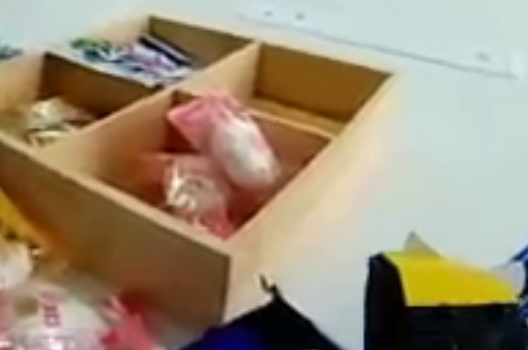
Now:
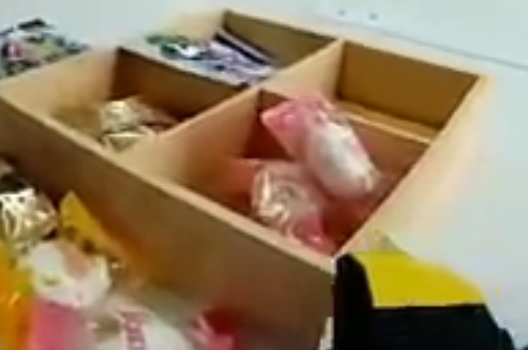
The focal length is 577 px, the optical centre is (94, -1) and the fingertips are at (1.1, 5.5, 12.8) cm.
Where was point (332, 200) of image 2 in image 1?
[237, 191]
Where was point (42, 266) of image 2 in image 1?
out of view
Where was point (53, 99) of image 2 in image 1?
out of view
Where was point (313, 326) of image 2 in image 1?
[214, 303]
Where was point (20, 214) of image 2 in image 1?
out of view
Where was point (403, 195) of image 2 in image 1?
[300, 186]
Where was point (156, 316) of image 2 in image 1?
[72, 296]
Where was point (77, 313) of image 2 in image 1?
[0, 294]
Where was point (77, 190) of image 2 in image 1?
[3, 184]
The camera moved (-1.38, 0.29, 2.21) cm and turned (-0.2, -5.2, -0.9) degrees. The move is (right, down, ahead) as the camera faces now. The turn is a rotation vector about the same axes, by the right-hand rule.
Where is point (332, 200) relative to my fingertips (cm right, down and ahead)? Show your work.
Match in image 1: (237, 191)
Lens distortion: too large to triangulate
Depth ≈ 20.7 cm
Right of the camera ≈ 9.6 cm
Down from the camera ≈ 8.1 cm
From the fingertips = (right, down, depth) − fingertips = (9.6, 8.1, 20.7) − (1.1, 5.5, 12.8) = (8.5, 2.6, 7.9) cm
Between the fingers? no
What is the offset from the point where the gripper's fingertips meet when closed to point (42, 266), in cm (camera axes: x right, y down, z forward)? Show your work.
Match in image 1: out of view, so can't triangulate
Depth ≈ 19.9 cm
Right of the camera ≈ -1.9 cm
Down from the camera ≈ 10.0 cm
From the fingertips = (right, down, depth) − fingertips = (-1.9, 10.0, 19.9) − (1.1, 5.5, 12.8) = (-3.0, 4.5, 7.1) cm
Between the fingers? no
